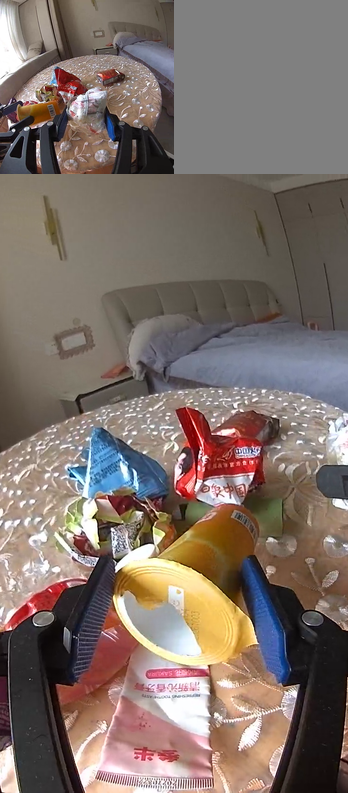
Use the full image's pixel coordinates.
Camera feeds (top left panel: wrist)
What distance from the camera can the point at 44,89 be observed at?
21.2 cm

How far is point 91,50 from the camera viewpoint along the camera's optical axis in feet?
6.107

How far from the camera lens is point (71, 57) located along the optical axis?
1807 mm

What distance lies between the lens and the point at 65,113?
0.097m

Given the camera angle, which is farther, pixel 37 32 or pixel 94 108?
pixel 37 32

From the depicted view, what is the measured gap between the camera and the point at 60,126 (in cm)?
7.3

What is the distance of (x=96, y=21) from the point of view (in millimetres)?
1471

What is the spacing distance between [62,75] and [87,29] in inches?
75.43

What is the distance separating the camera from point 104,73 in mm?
264

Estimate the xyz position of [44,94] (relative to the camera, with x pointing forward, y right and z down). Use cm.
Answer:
(20.5, -11.8, 2.1)

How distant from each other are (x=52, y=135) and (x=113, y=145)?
0.107 m

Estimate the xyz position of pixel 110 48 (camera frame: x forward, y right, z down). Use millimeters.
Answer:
(1498, 484, -779)

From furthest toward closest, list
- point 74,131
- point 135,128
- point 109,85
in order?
point 109,85 > point 74,131 > point 135,128

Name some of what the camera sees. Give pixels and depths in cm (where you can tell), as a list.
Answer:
- red wrapper (67, 85): 17.3 cm
- bed (159, 56)
- cigarette pack (110, 77): 25.6 cm

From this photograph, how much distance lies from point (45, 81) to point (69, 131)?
0.337 metres

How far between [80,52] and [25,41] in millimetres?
1343

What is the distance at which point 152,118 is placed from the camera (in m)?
0.128

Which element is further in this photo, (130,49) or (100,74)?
(130,49)
